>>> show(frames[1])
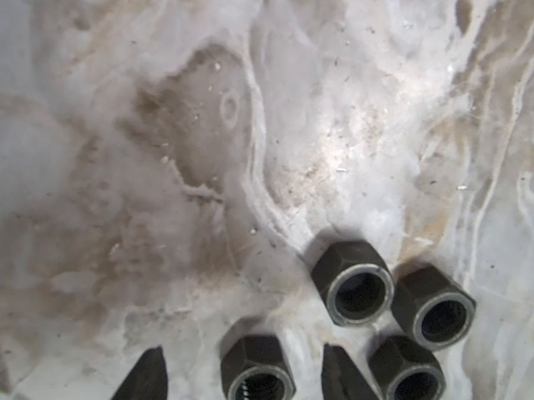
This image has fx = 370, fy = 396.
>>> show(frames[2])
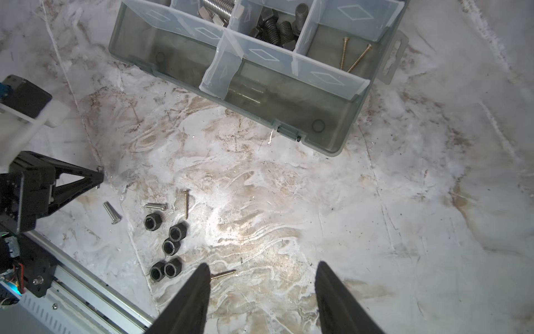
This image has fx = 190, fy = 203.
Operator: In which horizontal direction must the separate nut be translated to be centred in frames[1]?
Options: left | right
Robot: left
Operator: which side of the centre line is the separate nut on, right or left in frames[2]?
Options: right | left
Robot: left
